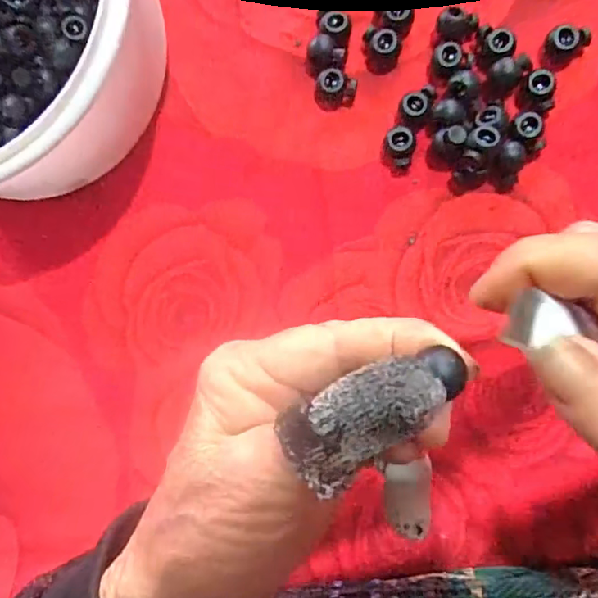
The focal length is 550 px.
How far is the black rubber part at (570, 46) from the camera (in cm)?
25.4
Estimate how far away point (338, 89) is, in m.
0.262
